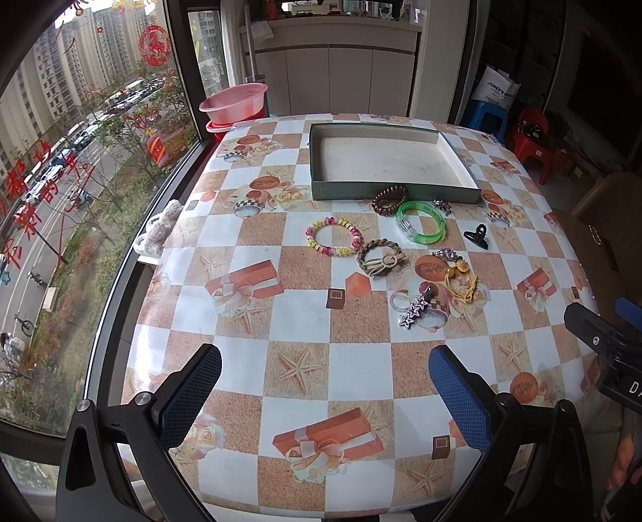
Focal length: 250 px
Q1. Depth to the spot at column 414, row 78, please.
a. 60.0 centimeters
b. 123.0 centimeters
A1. b. 123.0 centimeters

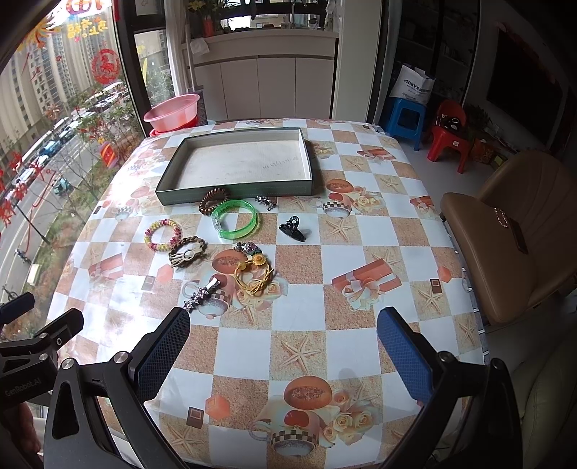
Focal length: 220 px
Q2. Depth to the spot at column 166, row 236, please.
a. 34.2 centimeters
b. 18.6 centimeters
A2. a. 34.2 centimeters

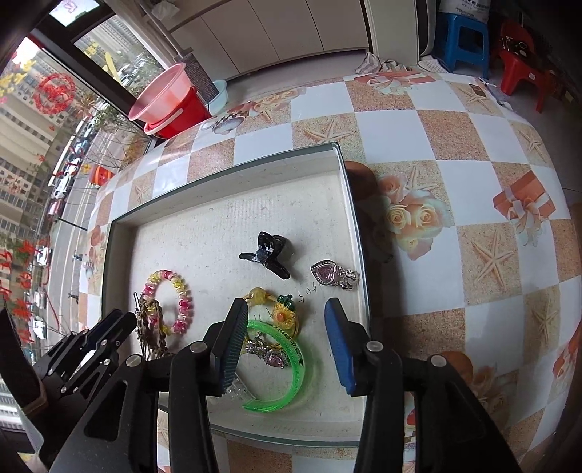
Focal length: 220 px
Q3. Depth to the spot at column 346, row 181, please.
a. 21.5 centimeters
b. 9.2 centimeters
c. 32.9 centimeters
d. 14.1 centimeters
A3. d. 14.1 centimeters

